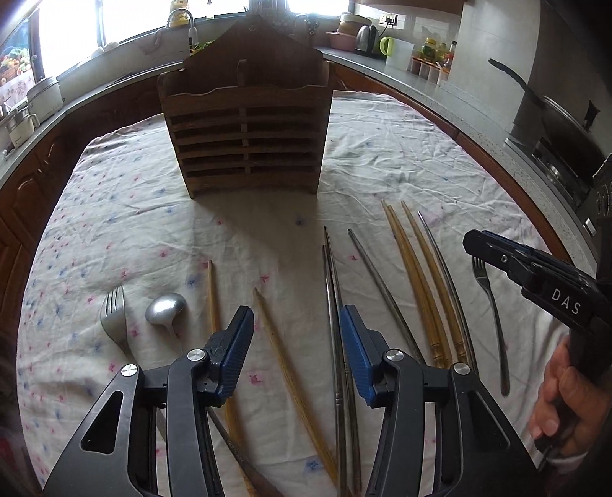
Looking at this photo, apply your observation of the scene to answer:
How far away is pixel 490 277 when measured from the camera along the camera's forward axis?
7.61 inches

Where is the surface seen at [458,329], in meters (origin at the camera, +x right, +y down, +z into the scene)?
(0.140, 0.067, 0.159)

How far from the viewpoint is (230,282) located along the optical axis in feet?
0.592

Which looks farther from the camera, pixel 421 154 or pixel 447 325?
pixel 421 154

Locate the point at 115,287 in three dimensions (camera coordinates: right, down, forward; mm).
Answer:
(-163, 33, 168)

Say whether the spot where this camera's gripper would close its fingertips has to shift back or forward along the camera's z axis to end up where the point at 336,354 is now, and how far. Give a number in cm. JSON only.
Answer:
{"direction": "forward", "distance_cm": 2.0}

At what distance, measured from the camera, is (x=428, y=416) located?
120 mm

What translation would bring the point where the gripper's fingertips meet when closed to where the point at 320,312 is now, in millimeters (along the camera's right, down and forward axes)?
(20, 11, 39)

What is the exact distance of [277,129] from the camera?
0.188 metres

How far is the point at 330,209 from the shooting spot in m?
0.234

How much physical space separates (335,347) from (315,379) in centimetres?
2.7

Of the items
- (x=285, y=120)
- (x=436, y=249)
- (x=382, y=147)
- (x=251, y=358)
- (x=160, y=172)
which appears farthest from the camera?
(x=382, y=147)

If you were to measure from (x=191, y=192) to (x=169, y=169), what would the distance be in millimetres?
78

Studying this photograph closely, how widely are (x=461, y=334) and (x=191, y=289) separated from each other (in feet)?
0.751

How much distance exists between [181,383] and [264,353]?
94mm

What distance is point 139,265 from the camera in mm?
182

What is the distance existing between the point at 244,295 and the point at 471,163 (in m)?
0.461

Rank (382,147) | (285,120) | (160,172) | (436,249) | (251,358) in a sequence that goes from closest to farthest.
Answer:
(251,358) < (285,120) < (436,249) < (160,172) < (382,147)

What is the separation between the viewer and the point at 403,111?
448 millimetres

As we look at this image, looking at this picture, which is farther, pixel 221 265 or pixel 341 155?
pixel 341 155

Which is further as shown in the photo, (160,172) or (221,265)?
(160,172)

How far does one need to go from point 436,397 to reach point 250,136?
0.722 feet

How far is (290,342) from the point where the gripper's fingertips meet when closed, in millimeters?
38

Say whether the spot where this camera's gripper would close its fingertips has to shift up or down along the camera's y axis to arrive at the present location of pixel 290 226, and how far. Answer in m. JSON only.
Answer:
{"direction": "up", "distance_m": 0.057}

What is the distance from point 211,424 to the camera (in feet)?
0.379

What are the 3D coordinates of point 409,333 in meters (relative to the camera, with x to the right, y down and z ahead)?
(0.088, 0.063, 0.158)

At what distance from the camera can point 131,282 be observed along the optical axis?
0.172 metres
